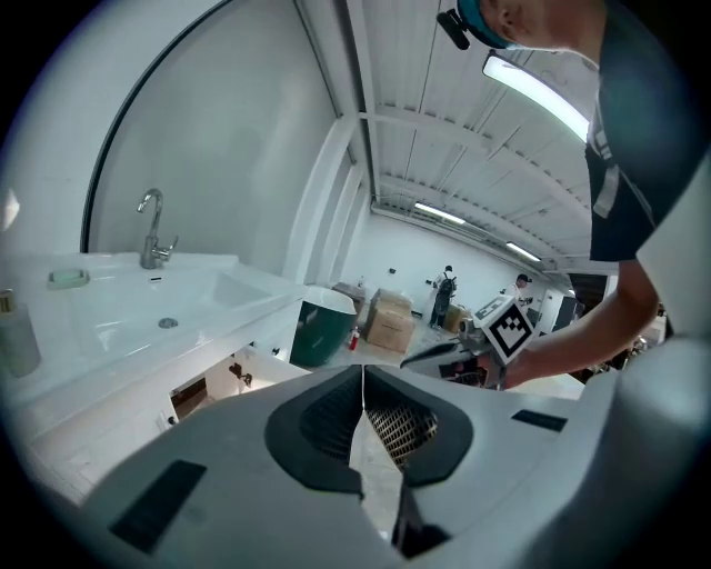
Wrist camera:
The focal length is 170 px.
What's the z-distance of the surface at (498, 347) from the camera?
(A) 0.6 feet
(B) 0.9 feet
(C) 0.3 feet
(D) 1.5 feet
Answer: (A) 0.6 feet
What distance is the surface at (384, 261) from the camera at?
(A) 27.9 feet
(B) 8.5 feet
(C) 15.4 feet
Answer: (C) 15.4 feet
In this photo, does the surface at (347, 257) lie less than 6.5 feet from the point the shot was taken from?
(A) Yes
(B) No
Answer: (B) No
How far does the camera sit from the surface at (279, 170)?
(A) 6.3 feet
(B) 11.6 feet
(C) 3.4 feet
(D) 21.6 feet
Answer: (C) 3.4 feet
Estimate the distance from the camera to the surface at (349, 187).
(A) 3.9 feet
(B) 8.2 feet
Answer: (B) 8.2 feet
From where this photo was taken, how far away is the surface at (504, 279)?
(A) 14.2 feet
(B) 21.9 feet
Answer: (A) 14.2 feet
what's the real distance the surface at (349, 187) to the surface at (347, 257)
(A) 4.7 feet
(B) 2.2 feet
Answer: (A) 4.7 feet
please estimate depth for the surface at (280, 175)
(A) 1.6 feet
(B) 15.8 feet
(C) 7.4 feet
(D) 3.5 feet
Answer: (D) 3.5 feet
